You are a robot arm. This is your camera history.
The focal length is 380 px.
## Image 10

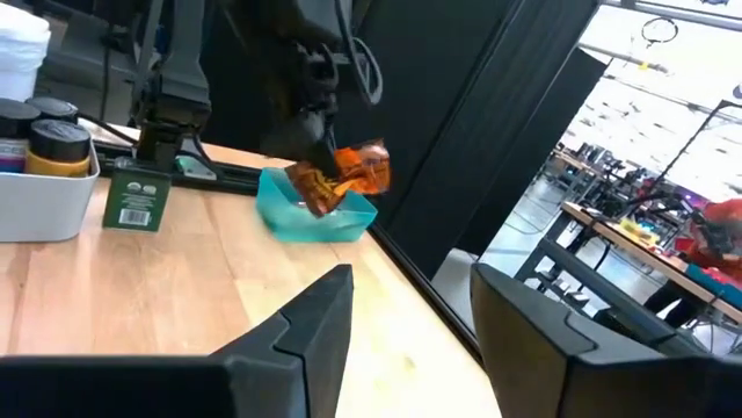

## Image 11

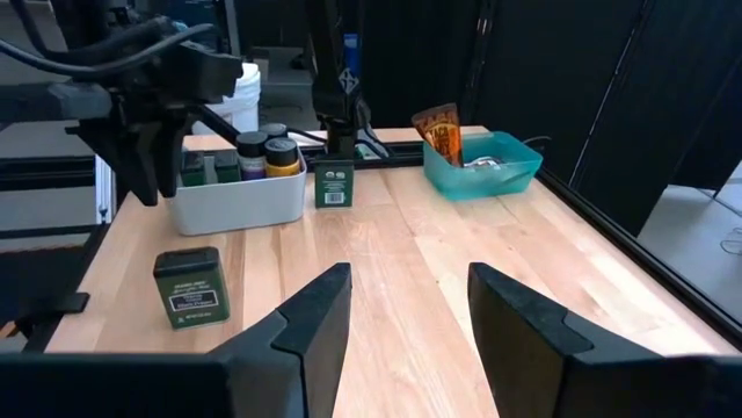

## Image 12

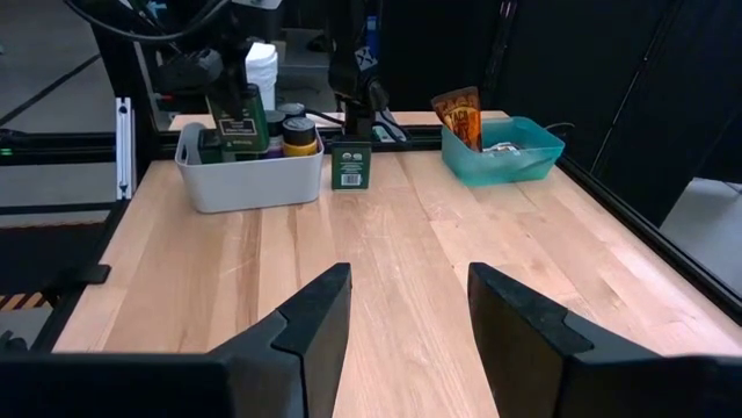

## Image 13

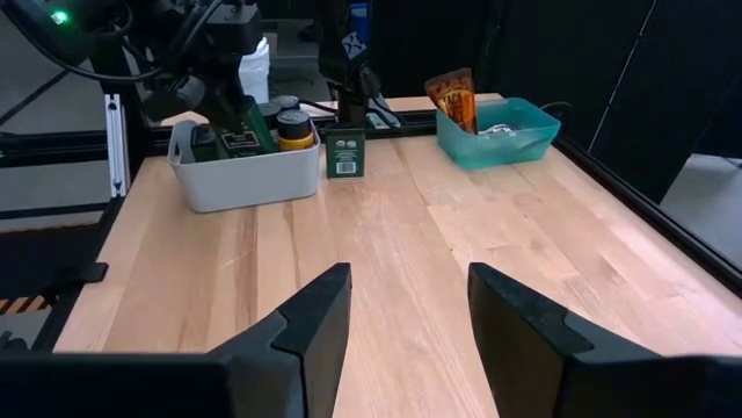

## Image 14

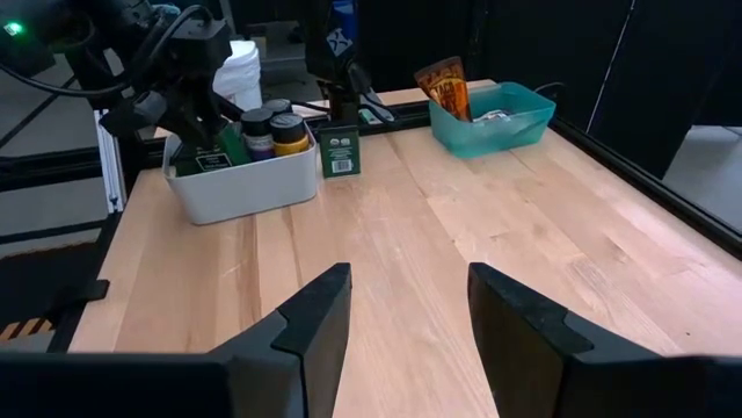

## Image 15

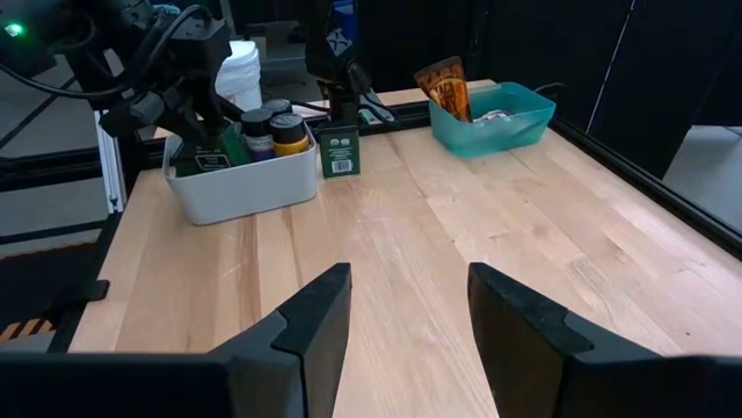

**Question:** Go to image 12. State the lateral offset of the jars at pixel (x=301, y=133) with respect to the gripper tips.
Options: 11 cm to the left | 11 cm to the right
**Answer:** 11 cm to the left

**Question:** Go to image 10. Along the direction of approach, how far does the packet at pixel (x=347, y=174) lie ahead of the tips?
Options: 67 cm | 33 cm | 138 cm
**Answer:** 33 cm

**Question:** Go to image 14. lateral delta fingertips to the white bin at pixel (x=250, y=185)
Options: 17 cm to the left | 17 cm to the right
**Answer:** 17 cm to the left

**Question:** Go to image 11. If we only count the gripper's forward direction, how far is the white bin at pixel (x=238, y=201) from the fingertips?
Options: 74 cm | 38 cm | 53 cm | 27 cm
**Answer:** 38 cm

